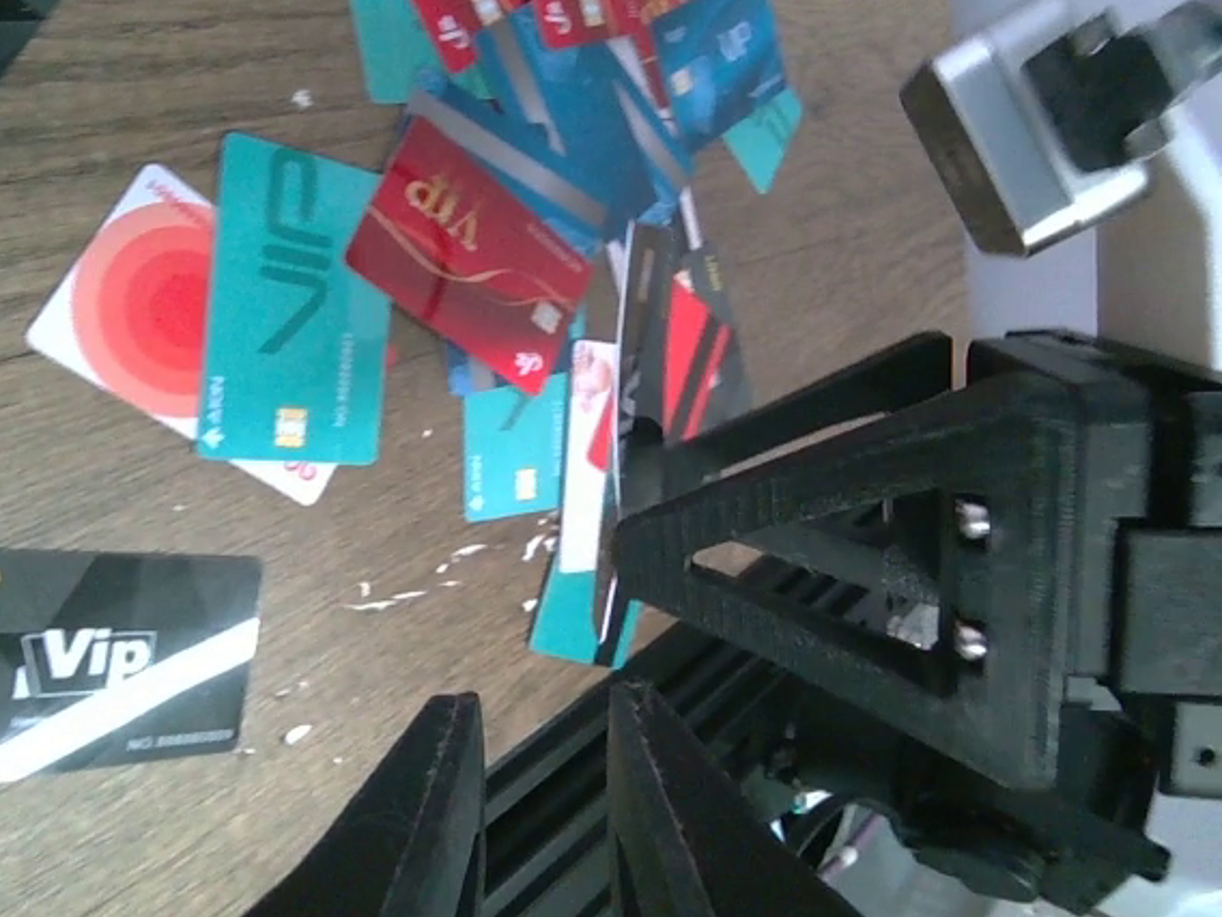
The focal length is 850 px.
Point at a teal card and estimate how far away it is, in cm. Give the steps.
Position in the image: (297, 323)
Endpoints: (287, 459), (310, 156)
Apparent size = sqrt((310 - 287)**2 + (459 - 156)**2) = 304 px
Physical size ~ 8.5 cm
Distance = focal length * physical size / apparent size = 850 * 8.5 / 304 = 23.8 cm
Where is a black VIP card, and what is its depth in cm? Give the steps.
Position in the image: (20, 664)
Endpoints: (53, 772), (58, 552)
Apparent size = sqrt((58 - 53)**2 + (772 - 552)**2) = 220 px
Physical size ~ 5.4 cm
Distance = focal length * physical size / apparent size = 850 * 5.4 / 220 = 20.9 cm
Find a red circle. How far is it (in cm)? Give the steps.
Position in the image: (143, 270)
Endpoints: (131, 402), (147, 207)
Apparent size = sqrt((147 - 131)**2 + (402 - 207)**2) = 196 px
Physical size ~ 4.9 cm
Distance = focal length * physical size / apparent size = 850 * 4.9 / 196 = 21.2 cm
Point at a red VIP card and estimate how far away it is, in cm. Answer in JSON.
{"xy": [444, 242], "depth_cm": 26.5}
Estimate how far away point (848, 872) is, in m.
0.479
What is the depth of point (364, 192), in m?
0.246
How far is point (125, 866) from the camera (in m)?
0.216
